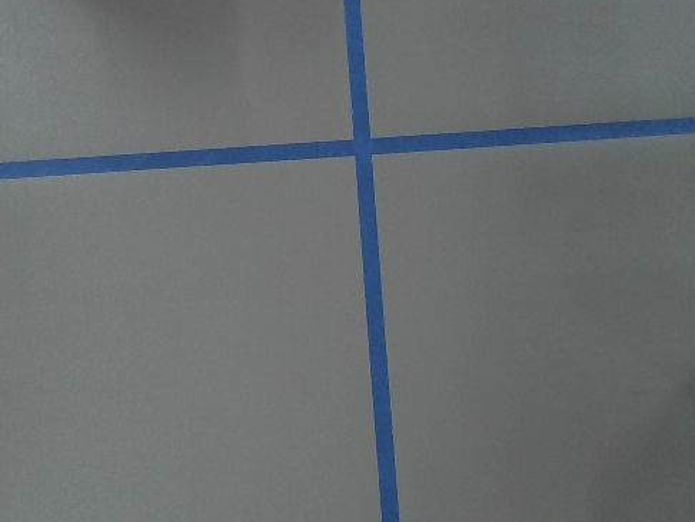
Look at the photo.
Q: Give me the depth of the spot at pixel x=212, y=451. No need to be exact.
A: 38 cm
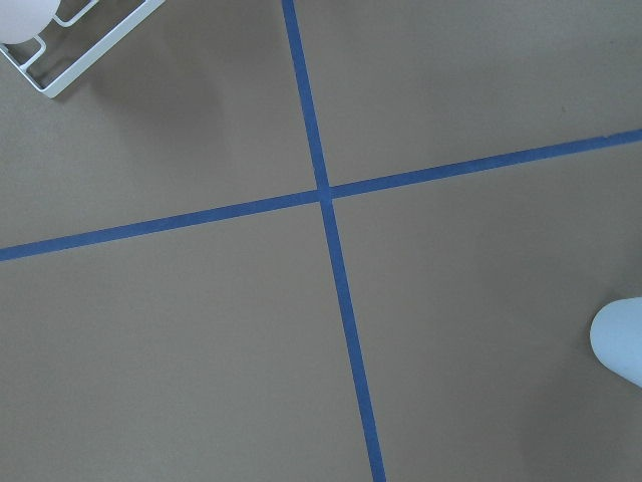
Q: Give me the depth of the spot at pixel x=392, y=159. No need to be exact.
A: 38 cm
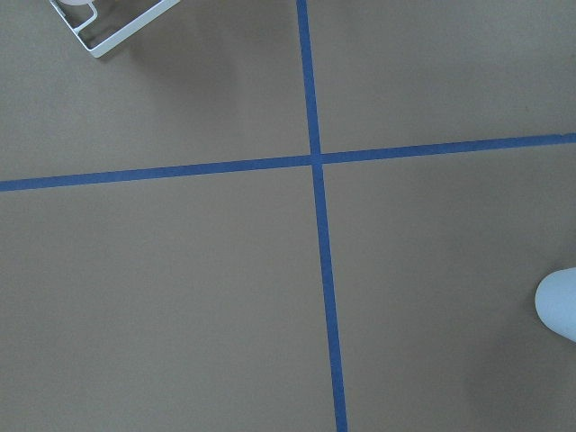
Q: Give me the depth of the spot at pixel x=174, y=28. No need to be exact.
A: 41 cm
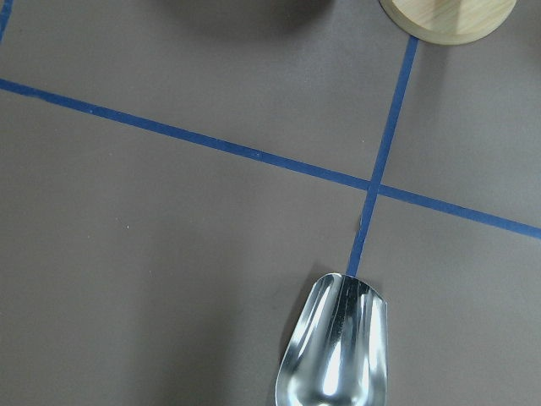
Q: Give me the depth of the spot at pixel x=122, y=161. No need to be exact.
A: 38 cm
